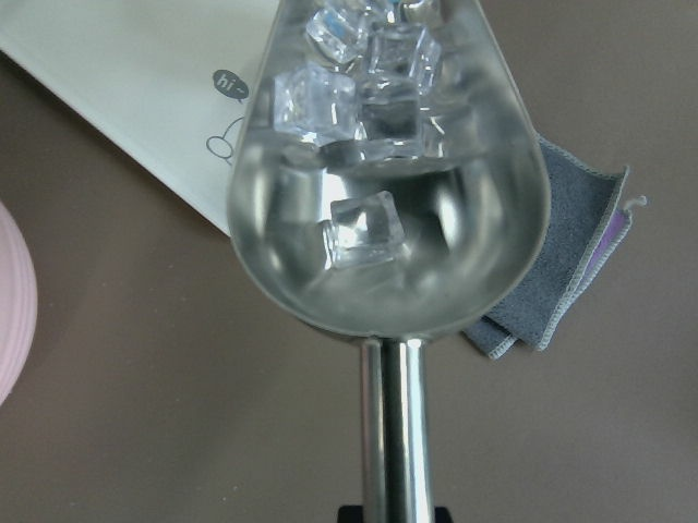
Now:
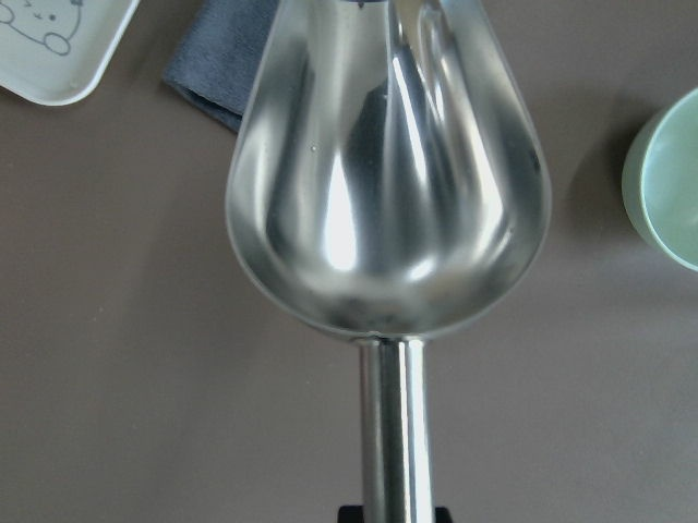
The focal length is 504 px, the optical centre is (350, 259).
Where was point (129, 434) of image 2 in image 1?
out of view
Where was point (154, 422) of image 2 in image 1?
out of view
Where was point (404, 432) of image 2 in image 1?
moved
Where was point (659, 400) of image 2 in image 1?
out of view
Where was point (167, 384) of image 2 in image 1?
out of view
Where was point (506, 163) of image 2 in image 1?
moved
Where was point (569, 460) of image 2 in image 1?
out of view
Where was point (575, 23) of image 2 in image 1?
out of view
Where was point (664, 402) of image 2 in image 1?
out of view
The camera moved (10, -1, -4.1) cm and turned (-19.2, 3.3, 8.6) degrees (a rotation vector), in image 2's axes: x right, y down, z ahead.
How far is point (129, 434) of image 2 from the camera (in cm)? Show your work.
In image 1: out of view, so can't triangulate
Depth ≈ 37.9 cm
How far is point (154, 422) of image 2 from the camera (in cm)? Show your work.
In image 1: out of view, so can't triangulate
Depth ≈ 37.9 cm
